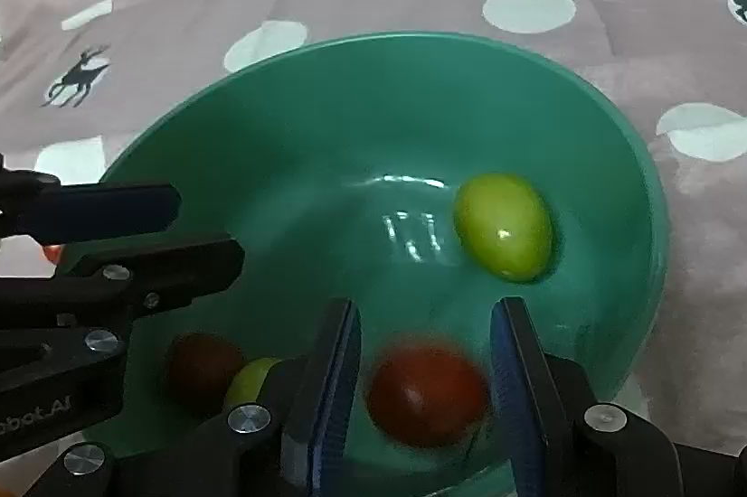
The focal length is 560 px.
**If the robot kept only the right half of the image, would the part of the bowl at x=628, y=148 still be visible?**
Yes.

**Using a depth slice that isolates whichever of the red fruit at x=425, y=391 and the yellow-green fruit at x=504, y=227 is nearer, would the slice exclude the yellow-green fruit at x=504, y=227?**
Yes.

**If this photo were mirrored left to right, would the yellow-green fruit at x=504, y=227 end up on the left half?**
Yes.

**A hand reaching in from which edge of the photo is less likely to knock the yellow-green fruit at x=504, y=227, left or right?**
Left.

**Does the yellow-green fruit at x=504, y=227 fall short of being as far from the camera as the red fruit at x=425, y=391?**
No.

